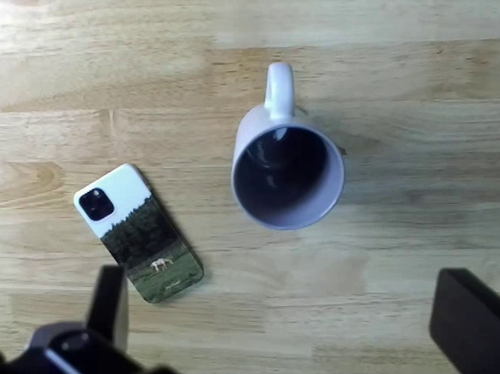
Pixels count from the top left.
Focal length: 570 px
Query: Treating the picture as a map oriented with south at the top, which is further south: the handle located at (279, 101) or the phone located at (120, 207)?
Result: The handle.
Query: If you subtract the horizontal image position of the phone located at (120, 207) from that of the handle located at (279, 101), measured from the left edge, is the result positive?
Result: Yes.
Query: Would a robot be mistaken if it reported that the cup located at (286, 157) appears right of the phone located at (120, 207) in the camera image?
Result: No.
